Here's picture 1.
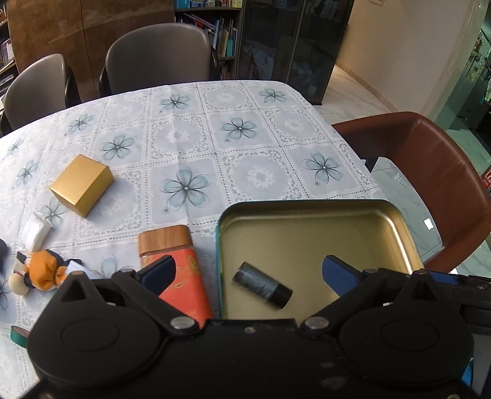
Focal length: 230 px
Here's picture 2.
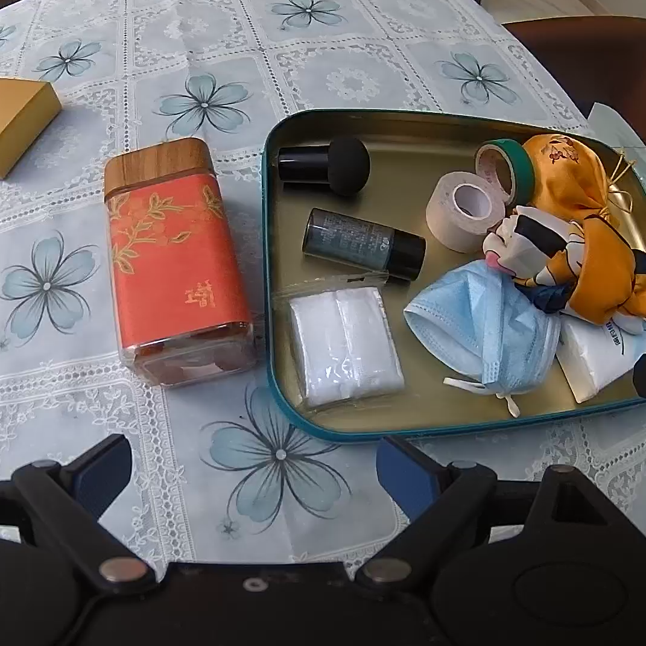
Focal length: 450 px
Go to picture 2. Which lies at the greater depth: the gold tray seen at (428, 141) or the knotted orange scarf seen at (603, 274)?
My answer is the gold tray.
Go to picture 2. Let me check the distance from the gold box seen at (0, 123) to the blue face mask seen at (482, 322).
I'd say 15.0 in.
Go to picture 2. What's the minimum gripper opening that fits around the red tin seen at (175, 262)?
The red tin seen at (175, 262): about 2.4 in.
